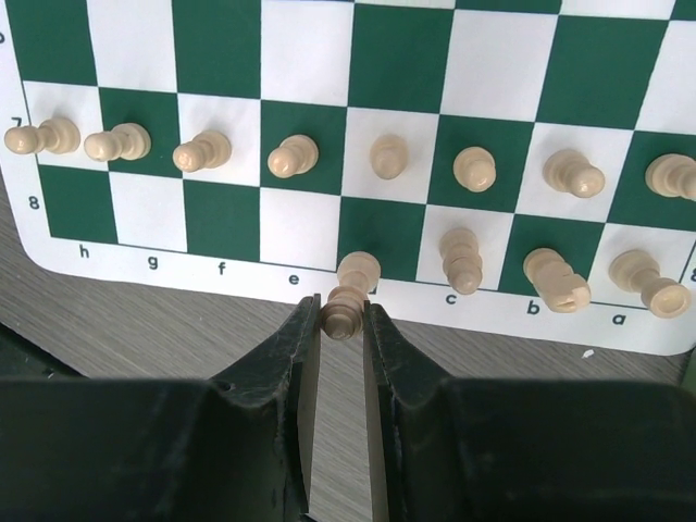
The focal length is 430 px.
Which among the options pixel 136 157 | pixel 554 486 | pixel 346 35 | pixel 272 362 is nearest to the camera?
pixel 554 486

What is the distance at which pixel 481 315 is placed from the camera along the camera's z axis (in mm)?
198

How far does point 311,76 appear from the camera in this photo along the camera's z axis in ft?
0.556

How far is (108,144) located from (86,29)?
5.3cm

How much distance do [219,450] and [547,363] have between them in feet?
0.649

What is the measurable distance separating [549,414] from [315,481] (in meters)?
0.256

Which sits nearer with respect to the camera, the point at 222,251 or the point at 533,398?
the point at 533,398

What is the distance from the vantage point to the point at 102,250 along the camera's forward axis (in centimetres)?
21.4

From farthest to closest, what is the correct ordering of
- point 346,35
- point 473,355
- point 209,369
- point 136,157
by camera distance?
point 209,369 > point 473,355 > point 136,157 > point 346,35

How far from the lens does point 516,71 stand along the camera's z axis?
0.520 feet

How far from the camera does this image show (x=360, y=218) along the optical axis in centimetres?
18.8

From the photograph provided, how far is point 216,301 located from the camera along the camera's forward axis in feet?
0.713

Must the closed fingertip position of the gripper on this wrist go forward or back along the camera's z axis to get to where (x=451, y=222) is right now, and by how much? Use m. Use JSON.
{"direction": "forward", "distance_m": 0.034}

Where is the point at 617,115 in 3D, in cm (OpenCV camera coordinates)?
(10.1, -5.5, 15.9)

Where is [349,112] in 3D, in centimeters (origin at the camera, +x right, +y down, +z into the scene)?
(0.0, -6.0, 17.3)

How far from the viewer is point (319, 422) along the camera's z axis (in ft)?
0.780

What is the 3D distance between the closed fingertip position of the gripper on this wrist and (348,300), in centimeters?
0.9

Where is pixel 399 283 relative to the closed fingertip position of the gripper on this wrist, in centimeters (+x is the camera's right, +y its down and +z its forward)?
(2.6, -0.7, 4.8)

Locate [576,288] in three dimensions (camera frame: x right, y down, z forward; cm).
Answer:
(8.0, 1.0, 14.9)

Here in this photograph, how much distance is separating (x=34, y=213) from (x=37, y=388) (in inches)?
8.90

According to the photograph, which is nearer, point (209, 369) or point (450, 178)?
point (450, 178)

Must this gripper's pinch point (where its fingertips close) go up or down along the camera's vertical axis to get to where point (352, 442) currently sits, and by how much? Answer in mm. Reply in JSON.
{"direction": "down", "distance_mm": 85}

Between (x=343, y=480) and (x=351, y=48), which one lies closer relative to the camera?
(x=351, y=48)

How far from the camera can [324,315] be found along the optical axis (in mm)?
138

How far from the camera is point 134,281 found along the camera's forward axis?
21.8 centimetres

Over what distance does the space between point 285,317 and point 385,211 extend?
75 millimetres

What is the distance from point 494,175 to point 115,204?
172mm
